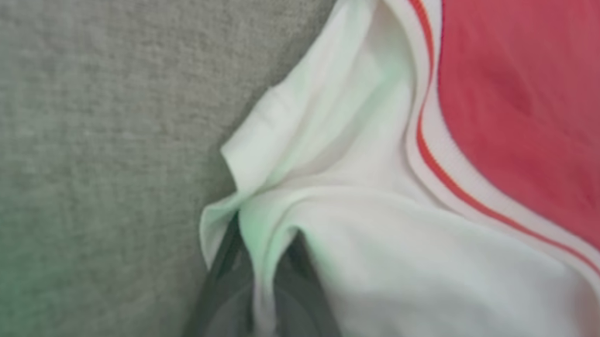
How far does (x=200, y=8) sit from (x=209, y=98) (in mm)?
17

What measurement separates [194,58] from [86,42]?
2.0 cm

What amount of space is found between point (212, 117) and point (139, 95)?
16 mm

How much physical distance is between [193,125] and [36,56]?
0.092 ft

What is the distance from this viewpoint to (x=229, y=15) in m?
0.074

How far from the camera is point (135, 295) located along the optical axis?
65 millimetres

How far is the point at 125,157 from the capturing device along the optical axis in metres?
0.061

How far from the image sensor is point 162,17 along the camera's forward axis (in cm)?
6.4

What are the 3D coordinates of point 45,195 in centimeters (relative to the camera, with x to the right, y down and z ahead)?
(-3.7, 0.4, 5.2)

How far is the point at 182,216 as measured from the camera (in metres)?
0.072

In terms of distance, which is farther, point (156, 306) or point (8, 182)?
point (156, 306)

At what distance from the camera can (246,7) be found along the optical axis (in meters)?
0.077

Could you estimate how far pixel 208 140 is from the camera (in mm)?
74

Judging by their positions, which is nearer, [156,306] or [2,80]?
[2,80]

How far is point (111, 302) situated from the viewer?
62mm

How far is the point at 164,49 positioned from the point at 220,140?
0.069ft

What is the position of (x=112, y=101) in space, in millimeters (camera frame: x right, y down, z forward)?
(-30, -11, 58)

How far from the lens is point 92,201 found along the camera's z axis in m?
0.057

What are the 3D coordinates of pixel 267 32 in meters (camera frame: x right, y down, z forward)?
(-0.007, -0.030, 0.082)
